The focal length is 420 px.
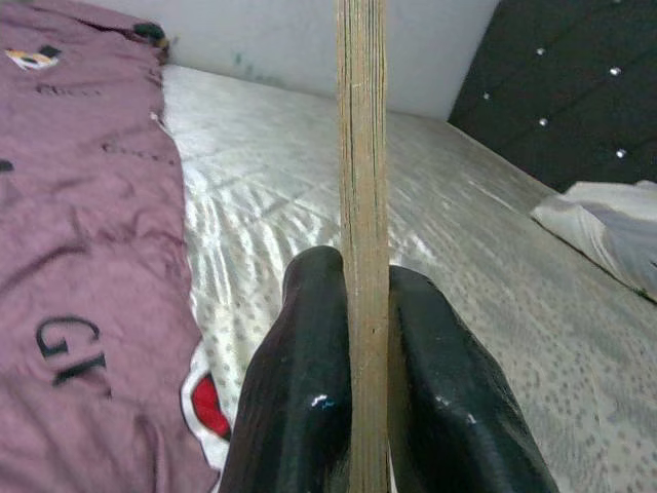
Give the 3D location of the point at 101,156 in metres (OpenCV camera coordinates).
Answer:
(-0.315, -0.124, 0.571)

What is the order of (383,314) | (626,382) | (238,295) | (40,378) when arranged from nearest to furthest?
(383,314) < (40,378) < (238,295) < (626,382)

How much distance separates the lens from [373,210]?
7.6 centimetres

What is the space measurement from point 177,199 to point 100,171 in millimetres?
101

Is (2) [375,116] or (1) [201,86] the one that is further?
(1) [201,86]

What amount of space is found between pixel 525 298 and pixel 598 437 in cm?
23.9

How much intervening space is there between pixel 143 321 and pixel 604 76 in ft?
4.27

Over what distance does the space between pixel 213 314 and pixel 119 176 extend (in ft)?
0.83

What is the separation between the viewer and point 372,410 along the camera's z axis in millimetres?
75

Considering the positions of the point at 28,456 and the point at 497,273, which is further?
the point at 497,273

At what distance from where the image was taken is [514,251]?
2.594 feet

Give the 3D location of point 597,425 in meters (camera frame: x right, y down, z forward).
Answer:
(0.286, 0.192, 0.446)

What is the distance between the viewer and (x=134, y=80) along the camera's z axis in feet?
2.78

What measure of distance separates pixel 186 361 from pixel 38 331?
0.11m

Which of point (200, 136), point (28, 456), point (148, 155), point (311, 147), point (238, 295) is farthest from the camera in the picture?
point (311, 147)

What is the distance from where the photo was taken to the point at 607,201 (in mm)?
868

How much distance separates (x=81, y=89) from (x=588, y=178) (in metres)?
1.24

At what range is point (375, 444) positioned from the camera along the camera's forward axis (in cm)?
7.5

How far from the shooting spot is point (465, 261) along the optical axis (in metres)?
0.69

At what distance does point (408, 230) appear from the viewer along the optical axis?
720mm

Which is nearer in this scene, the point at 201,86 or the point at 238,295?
the point at 238,295

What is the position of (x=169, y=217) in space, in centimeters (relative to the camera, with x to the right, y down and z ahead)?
(-19.5, -3.6, 50.5)

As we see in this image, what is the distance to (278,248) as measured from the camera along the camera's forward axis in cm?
55.6
